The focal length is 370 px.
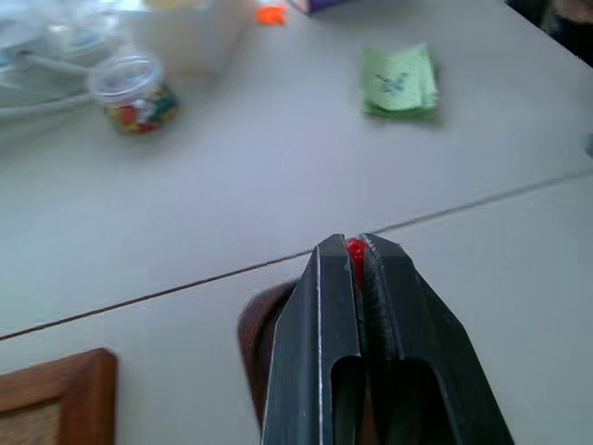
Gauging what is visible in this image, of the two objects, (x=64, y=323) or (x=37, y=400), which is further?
(x=64, y=323)

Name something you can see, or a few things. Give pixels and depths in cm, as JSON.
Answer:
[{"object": "crumpled green scrap", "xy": [401, 82], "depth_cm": 28.9}, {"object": "red pushpin", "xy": [356, 248], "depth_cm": 8.8}]

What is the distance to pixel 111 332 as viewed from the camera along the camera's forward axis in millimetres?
199

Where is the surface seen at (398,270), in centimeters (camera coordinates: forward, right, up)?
(7.2, 2.1, -0.9)

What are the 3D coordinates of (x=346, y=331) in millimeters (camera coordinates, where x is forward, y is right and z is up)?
(60, 9, -18)

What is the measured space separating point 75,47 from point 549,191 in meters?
0.399

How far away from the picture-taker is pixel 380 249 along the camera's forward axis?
0.261 ft

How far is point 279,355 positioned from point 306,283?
0.62 inches

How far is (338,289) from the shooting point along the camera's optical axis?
69 mm

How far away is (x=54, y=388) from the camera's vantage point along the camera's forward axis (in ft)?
0.555

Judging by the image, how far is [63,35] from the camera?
32.6 cm

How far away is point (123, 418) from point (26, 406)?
0.044 metres

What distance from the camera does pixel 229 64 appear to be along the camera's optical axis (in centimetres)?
34.2

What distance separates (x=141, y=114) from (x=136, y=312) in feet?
0.540

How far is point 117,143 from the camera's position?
0.292 metres

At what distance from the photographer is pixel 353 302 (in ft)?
0.217

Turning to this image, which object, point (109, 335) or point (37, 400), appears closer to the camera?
point (37, 400)

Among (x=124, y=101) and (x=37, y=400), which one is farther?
(x=124, y=101)
